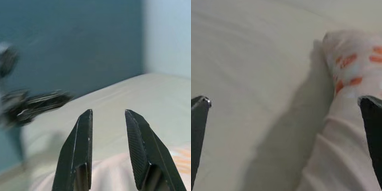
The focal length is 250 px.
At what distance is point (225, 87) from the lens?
1.333ft

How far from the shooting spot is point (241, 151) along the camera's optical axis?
327mm

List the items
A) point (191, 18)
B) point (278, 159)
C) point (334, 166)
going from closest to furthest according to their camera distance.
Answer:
point (334, 166), point (278, 159), point (191, 18)

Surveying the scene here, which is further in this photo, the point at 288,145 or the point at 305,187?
the point at 288,145

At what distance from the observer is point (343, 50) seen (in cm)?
49.1

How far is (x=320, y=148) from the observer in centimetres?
28.2

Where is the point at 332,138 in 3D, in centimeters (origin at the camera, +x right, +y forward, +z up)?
(4.9, 27.6, -4.5)

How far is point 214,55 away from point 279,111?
165mm

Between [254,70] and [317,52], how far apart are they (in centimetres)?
21.1

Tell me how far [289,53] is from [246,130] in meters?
0.26

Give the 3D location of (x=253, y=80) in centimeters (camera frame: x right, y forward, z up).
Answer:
(-5.8, 44.4, 2.6)

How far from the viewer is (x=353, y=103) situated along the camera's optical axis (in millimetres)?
306

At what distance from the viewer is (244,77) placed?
44.3 centimetres

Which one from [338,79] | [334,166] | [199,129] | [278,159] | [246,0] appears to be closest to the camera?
[199,129]

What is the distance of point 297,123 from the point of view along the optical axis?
1.323 feet

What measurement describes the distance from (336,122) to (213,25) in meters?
0.38

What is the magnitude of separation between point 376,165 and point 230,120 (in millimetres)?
282

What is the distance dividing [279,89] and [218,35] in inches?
7.19

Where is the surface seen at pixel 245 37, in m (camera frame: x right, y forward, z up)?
(-0.090, 0.544, 0.127)

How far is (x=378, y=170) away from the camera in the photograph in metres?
0.10

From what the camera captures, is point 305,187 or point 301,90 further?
point 301,90

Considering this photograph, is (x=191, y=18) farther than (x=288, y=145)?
Yes

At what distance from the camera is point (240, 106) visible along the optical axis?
384 mm
